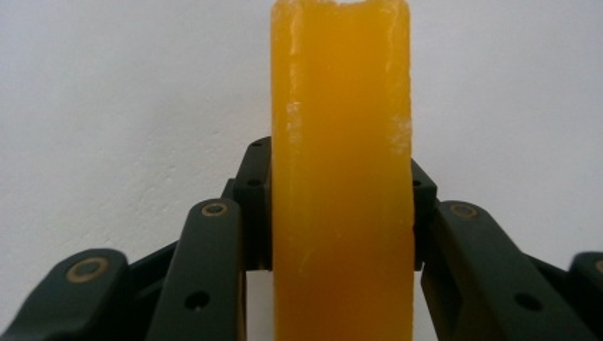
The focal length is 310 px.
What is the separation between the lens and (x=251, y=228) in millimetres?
83

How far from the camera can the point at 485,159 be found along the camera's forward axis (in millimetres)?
139

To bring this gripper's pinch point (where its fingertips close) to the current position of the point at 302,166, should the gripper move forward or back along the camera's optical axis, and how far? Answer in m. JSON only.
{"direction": "back", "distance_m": 0.036}

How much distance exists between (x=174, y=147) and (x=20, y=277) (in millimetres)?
84

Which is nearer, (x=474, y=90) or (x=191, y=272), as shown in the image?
(x=191, y=272)

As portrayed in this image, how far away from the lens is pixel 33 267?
0.130 metres

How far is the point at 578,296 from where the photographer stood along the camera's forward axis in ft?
0.197

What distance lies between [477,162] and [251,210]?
0.110 meters

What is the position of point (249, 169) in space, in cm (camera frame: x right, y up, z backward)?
(-1.5, 0.0, -9.1)

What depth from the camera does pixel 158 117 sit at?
0.440 ft

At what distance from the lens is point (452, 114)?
0.457 ft

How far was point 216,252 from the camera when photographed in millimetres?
62

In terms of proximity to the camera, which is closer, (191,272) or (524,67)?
(191,272)

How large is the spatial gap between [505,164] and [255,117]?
115 millimetres

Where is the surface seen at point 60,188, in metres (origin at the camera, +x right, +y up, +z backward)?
(-0.104, -0.007, -0.131)

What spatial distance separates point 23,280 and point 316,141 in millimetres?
144

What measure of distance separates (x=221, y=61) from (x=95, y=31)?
5.7 cm

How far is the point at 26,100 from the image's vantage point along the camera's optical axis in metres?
0.132

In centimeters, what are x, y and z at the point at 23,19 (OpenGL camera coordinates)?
(-12.1, 6.6, -13.4)

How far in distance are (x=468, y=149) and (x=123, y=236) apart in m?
0.157

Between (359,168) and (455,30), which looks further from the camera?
(455,30)

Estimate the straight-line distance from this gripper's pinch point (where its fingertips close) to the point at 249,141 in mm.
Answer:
40

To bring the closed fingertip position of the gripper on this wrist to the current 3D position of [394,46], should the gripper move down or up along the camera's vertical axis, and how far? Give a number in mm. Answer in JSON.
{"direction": "up", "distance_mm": 24}

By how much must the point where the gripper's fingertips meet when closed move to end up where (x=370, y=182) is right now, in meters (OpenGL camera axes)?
(0.011, -0.007, 0.035)

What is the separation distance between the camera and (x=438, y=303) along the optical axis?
7.4 cm
